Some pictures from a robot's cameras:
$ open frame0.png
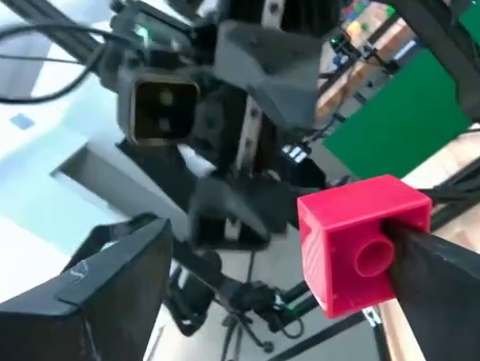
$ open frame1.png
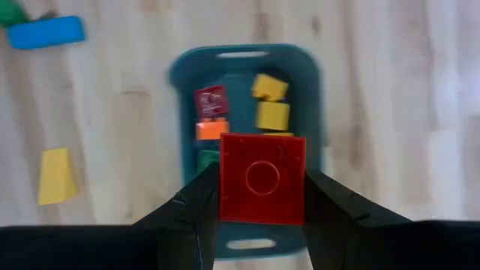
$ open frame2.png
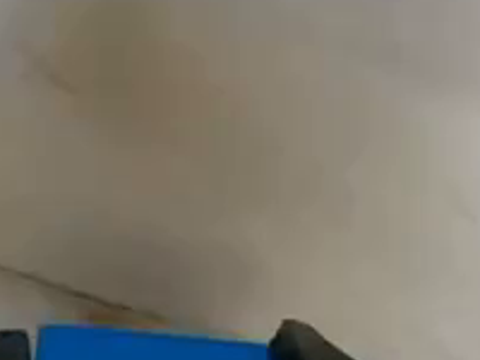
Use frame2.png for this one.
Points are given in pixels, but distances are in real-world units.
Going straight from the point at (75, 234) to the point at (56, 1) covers 4 centimetres.
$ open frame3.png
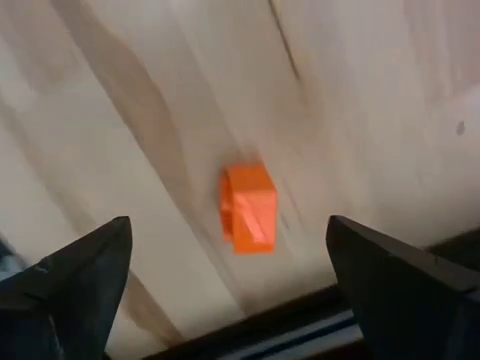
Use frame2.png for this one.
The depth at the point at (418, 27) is 12 centimetres.
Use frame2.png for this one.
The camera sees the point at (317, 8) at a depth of 12 centimetres.
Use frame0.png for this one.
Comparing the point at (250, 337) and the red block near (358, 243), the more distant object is the point at (250, 337).
